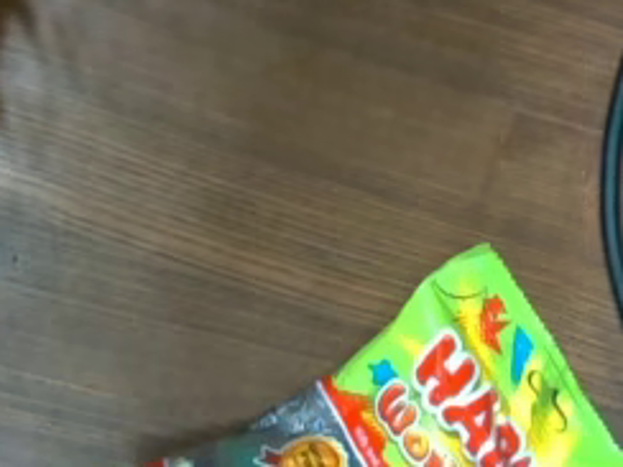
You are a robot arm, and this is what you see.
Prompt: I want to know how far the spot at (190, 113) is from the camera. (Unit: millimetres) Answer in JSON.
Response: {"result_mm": 328}

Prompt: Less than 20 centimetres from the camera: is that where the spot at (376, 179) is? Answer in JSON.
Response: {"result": false}

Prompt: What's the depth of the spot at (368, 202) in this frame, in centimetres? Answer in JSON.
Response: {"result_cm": 33.0}

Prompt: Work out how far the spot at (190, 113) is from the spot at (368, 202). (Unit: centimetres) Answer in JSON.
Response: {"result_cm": 7.8}

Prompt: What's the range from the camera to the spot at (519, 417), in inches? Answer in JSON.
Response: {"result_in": 11.1}

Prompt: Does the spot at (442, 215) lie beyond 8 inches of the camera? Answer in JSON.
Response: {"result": true}

